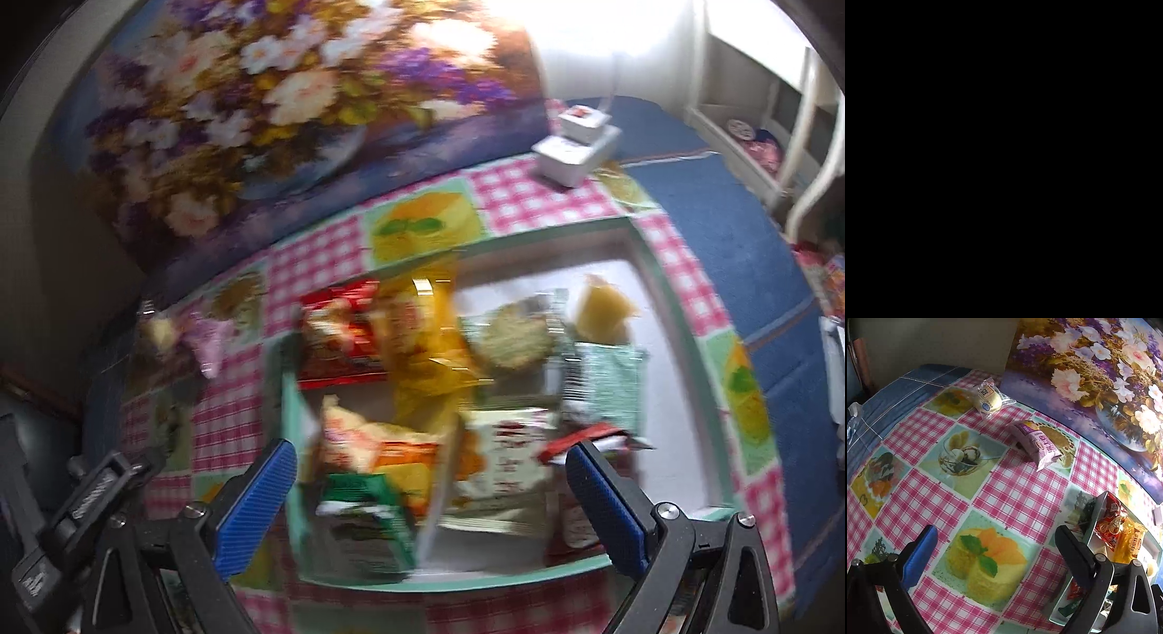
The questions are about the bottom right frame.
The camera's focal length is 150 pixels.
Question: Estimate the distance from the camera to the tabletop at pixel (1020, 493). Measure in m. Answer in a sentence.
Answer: It's 0.229 meters away.

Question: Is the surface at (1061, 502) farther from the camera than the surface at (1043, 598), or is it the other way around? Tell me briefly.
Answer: Farther: the surface at (1061, 502)

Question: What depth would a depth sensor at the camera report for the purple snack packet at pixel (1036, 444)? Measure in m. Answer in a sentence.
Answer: I'd say 0.234 meters.

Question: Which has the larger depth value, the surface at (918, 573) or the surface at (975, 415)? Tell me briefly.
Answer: Farther: the surface at (975, 415)

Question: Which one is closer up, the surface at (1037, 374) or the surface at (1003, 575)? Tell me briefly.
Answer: Should be the surface at (1003, 575).

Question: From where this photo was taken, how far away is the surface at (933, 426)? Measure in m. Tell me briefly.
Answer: About 0.271 meters.

